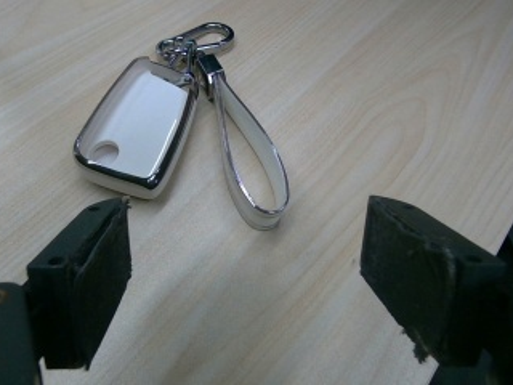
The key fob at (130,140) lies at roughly 5.8 inches from the camera.
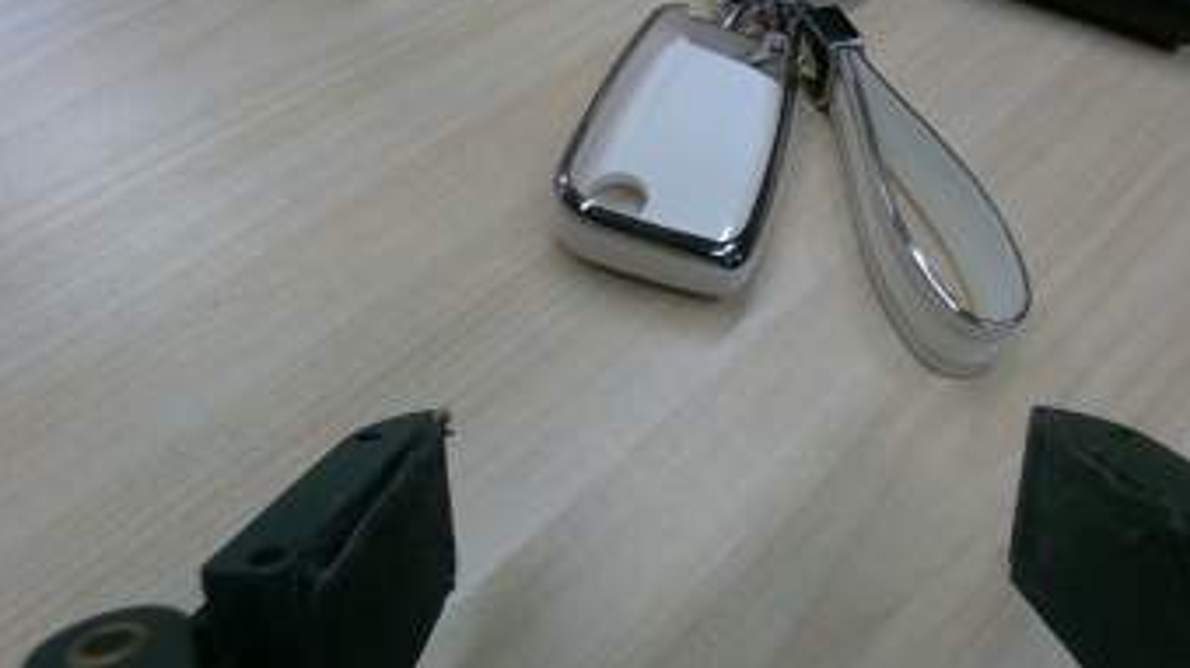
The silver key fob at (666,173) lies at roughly 5.8 inches from the camera.
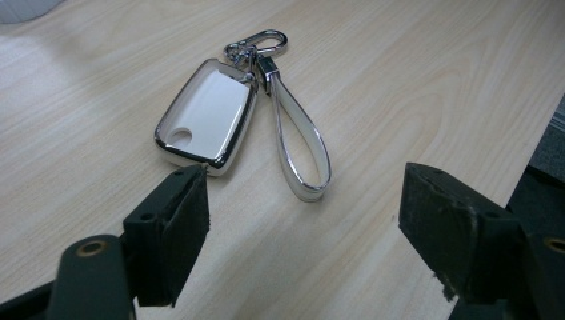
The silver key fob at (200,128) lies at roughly 5.9 inches from the camera.
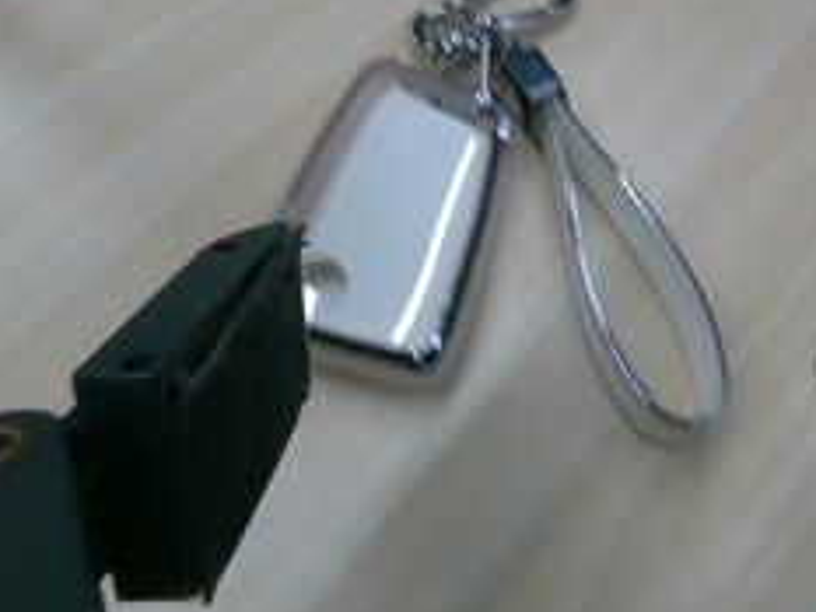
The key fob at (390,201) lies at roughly 6.0 inches from the camera.
